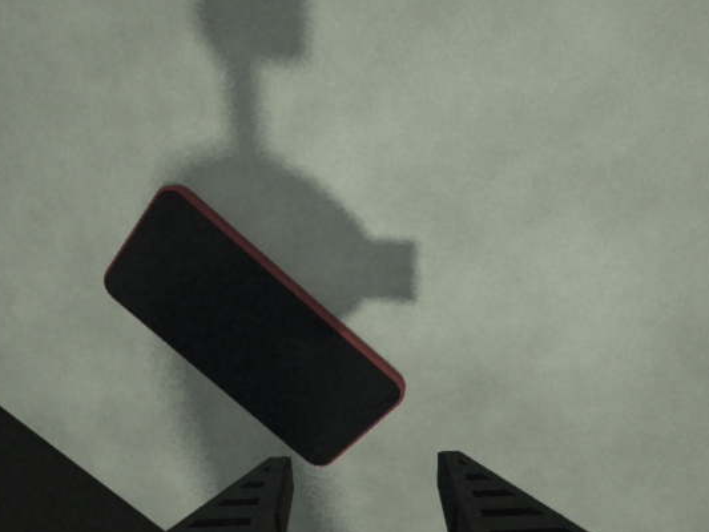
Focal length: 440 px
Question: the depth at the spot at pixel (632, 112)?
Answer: 17.3 cm

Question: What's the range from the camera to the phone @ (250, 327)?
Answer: 22.8 cm

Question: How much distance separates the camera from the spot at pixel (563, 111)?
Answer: 17.8 cm

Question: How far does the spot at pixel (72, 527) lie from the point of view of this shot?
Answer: 56.3 cm

